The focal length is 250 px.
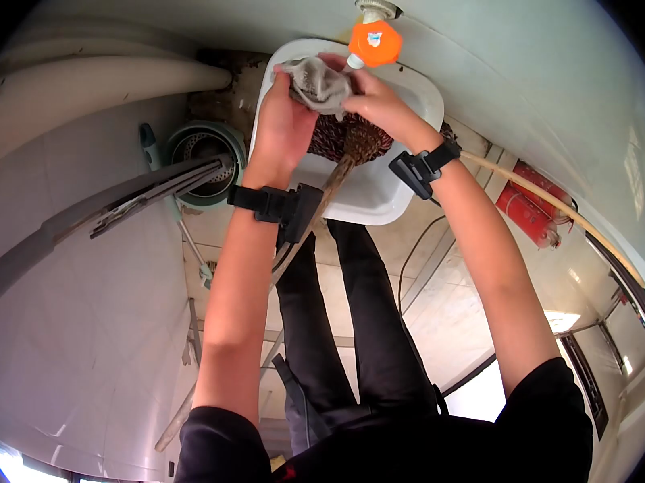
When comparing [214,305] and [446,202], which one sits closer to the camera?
[214,305]

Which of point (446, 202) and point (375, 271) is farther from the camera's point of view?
point (375, 271)

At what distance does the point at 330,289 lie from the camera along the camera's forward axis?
1.161 metres

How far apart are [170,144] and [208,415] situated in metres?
0.628

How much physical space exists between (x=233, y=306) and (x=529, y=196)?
3.554ft

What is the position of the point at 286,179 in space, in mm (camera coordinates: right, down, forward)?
(-38, -68, 263)

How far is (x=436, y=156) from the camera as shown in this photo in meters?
0.246

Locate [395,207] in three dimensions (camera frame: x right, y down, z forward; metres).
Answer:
(0.158, -0.076, 0.522)

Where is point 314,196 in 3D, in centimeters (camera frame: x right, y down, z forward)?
(-0.9, -5.4, 29.5)

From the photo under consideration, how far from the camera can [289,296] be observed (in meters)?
0.611

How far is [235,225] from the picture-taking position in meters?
0.244

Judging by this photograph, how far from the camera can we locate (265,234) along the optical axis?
255 mm

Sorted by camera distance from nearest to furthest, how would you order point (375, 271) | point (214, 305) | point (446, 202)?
point (214, 305) < point (446, 202) < point (375, 271)

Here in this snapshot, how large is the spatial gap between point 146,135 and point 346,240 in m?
0.623

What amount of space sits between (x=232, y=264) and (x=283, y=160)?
0.119 meters

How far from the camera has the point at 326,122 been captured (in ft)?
1.635

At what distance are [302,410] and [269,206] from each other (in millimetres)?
399

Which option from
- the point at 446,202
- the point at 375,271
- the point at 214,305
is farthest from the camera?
the point at 375,271

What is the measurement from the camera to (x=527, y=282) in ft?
0.662

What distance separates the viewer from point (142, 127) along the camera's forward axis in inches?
16.26

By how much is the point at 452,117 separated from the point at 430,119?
47.2 cm

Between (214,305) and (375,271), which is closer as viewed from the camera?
(214,305)

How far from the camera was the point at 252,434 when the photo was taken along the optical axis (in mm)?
164
